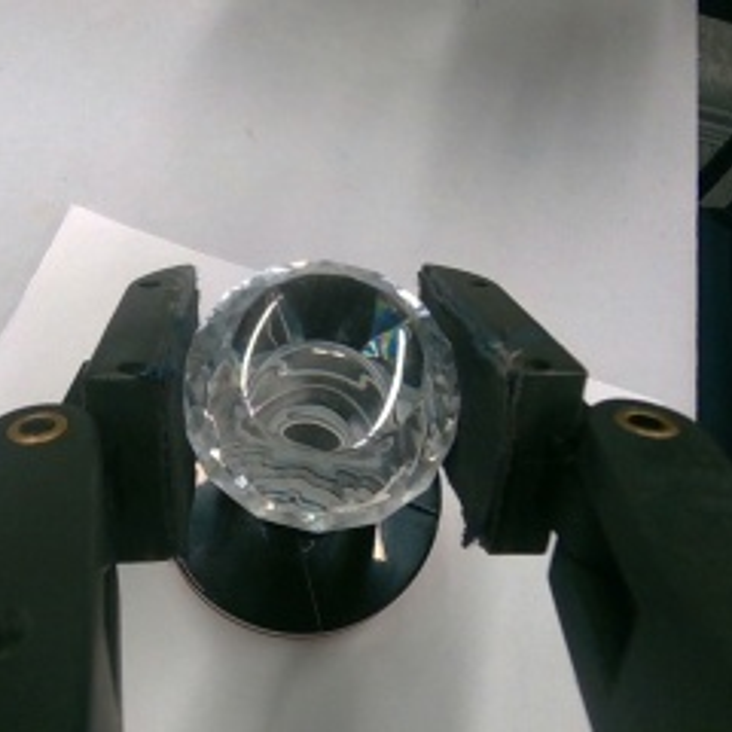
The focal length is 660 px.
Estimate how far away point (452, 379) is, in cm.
8.7
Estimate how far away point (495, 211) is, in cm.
17.7
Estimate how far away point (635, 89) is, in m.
0.20
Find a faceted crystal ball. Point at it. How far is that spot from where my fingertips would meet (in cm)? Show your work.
Where the fingertips would meet: at (304, 338), depth ≈ 10.8 cm
Faceted crystal ball: at (321, 379), depth ≈ 9.0 cm
Ahead = object depth - fingertip depth = 9.0 - 10.8 = -1.8 cm
Right of the fingertips ≈ 0.2 cm
Down from the fingertips ≈ 0.6 cm
Total distance = sqrt(ahead^2 + right^2 + down^2) = sqrt((-1.8)^2 + 0.2^2 + 0.6^2) = 1.9 cm
